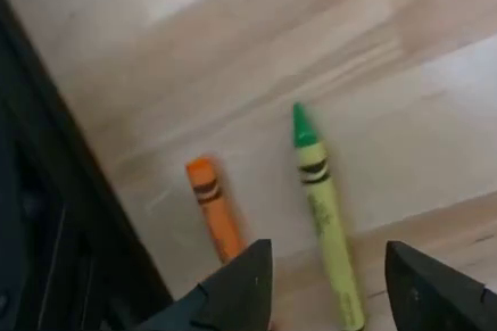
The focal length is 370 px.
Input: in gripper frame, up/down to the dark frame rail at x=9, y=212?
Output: Estimate: 0.013 m up.
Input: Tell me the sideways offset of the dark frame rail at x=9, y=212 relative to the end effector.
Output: 0.094 m to the left to line up with the dark frame rail at x=9, y=212.
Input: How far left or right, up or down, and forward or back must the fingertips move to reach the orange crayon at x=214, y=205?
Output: About 0.038 m to the left, 0.008 m up and 0.020 m forward.
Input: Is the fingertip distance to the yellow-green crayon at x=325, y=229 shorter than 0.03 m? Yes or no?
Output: yes
